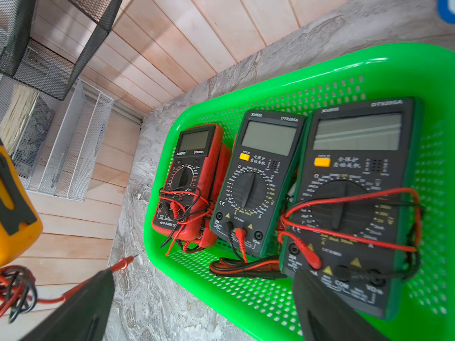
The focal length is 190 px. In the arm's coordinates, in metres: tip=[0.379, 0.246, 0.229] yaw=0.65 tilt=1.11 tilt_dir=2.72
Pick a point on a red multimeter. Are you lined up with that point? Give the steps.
Red multimeter: pixel (194, 168)
Going straight down, the gripper lands at: (328, 277)
Error right in the picture ≈ -0.135 m
Error up in the picture ≈ 0.145 m
Picture right, in the arm's axes = (cos(yaw), sin(yaw)) = (cos(0.65), sin(0.65)) = (0.796, 0.605)
Picture up, in the arm's axes = (-sin(yaw), cos(yaw)) = (-0.605, 0.796)
Move = error right × picture right + error up × picture up = -0.135 × (0.796, 0.605) + 0.145 × (-0.605, 0.796) = (-0.195, 0.034) m
New position = tip + move = (0.379, 0.246) + (-0.195, 0.034) = (0.184, 0.280) m
Distance to move = √((-0.195)² + 0.034²) = 0.198 m
Lined up (within 0.02 m)? 0.198 ≥ 0.02, so no
